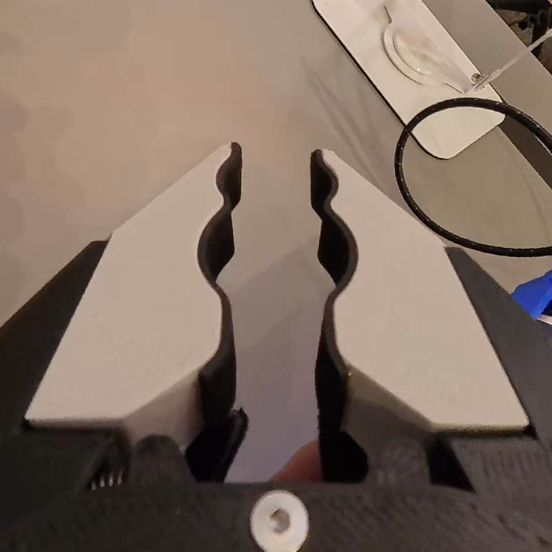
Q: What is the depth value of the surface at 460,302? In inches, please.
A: 3.3 in.
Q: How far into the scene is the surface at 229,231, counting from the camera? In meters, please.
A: 0.105 m.
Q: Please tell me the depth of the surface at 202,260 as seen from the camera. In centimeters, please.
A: 9.2 cm.
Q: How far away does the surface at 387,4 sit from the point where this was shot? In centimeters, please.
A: 48.7 cm.
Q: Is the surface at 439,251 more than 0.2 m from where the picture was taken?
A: No.
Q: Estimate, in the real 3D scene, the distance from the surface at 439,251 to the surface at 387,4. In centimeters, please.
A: 50.4 cm.
